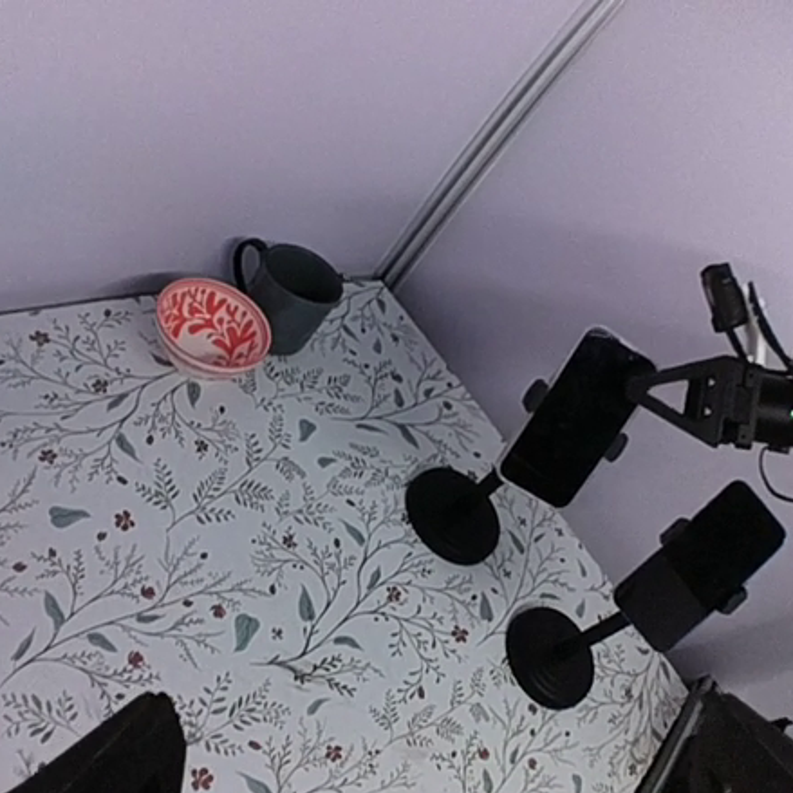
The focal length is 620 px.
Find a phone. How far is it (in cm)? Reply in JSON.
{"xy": [586, 407], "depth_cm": 47.6}
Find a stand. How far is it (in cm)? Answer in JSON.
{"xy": [452, 515], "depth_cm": 63.3}
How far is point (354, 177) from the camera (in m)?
0.671
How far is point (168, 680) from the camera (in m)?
0.377
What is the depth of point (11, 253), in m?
0.434
